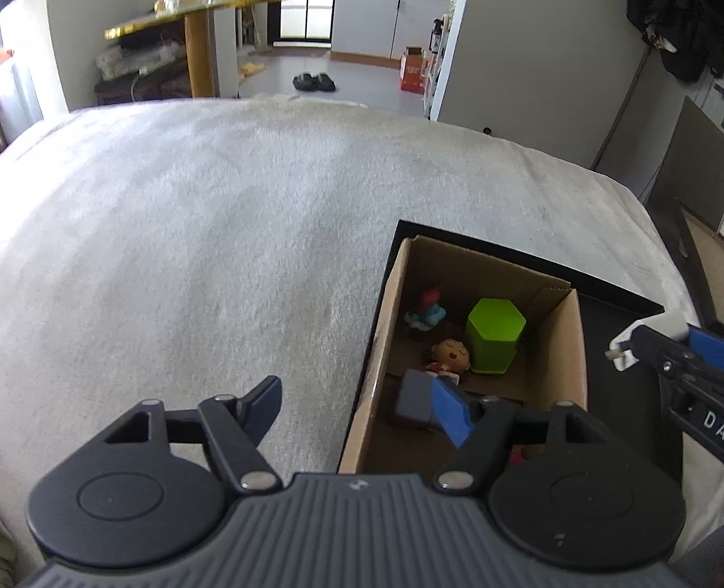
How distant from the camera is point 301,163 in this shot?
0.468m

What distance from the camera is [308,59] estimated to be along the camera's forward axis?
2.114 metres

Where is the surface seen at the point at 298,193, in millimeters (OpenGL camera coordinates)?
(-76, 142, -420)

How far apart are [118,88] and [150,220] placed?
1.102 m

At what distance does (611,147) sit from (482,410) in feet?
6.070

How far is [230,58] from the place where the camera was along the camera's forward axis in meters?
1.299

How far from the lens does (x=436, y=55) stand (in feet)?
4.379

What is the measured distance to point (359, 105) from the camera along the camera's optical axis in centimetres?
61.1

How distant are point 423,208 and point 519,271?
0.219 m

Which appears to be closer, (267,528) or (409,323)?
(267,528)

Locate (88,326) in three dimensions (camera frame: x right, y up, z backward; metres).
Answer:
(-0.288, -0.027, -0.277)

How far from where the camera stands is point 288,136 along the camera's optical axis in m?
0.516

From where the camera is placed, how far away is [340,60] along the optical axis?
83.03 inches

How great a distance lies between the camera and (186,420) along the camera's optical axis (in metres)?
0.085

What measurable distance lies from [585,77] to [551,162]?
41.56 inches

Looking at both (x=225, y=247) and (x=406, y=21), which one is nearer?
(x=225, y=247)

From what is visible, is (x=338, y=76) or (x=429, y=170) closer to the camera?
(x=429, y=170)
